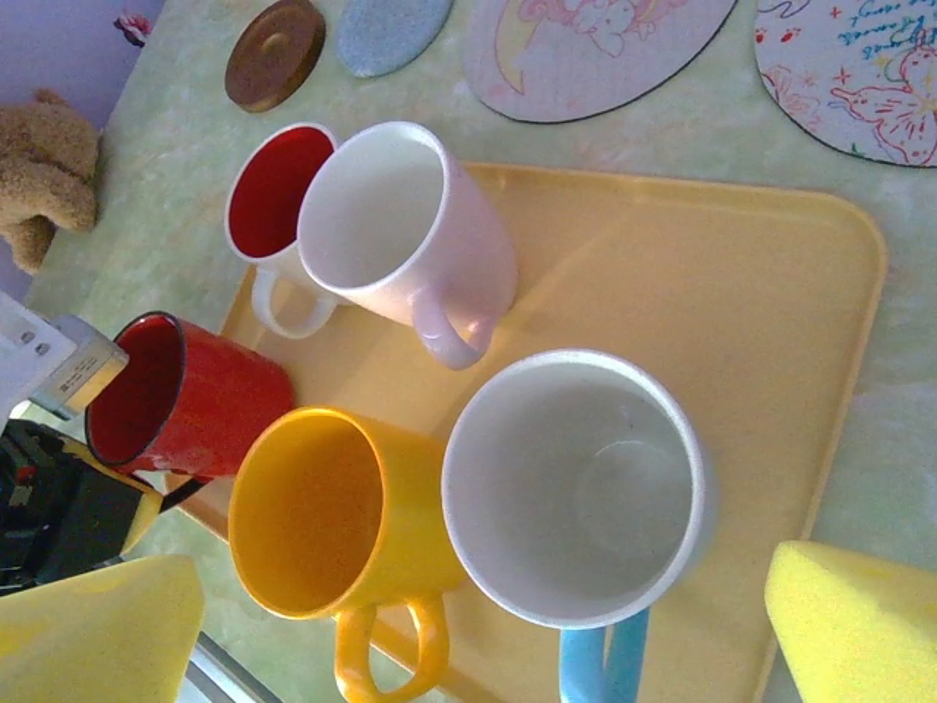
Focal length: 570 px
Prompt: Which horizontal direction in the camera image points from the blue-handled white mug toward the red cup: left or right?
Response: left

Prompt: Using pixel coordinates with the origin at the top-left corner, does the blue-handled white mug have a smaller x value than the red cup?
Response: no

